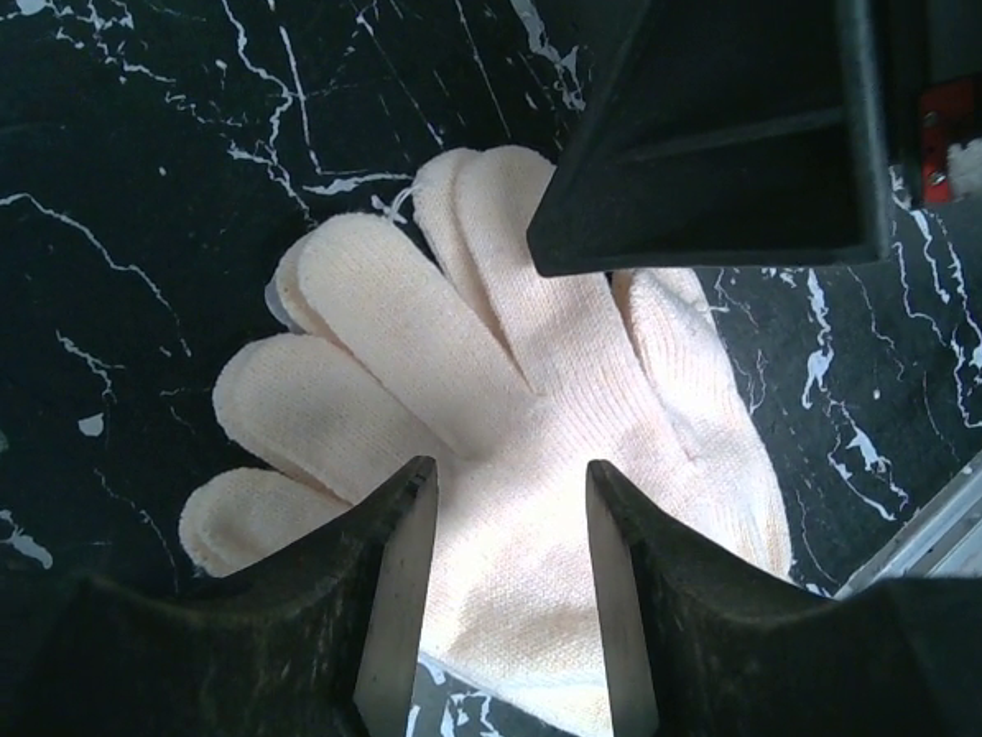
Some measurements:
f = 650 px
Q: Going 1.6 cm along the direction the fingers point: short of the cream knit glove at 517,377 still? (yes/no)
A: yes
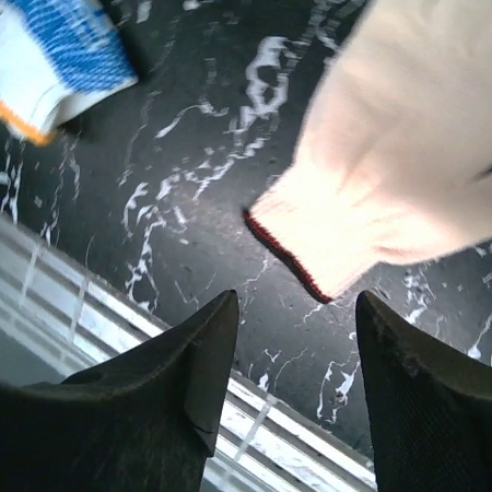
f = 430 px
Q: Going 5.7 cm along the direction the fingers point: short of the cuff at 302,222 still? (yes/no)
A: yes
